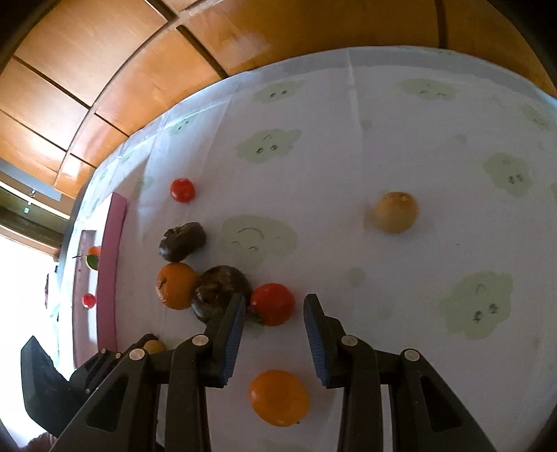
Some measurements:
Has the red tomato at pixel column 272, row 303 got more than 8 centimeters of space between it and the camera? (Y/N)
Y

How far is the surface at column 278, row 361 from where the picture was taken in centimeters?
roughly 12.9 centimeters

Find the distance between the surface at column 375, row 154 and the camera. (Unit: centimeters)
roughly 14.3 centimeters

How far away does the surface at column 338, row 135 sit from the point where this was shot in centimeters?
roughly 16.1 centimeters

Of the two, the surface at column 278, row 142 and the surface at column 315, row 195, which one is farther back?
the surface at column 278, row 142

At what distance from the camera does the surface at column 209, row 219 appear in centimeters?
roughly 19.1 centimeters

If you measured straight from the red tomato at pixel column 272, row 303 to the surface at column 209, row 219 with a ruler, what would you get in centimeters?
roughly 10.7 centimeters

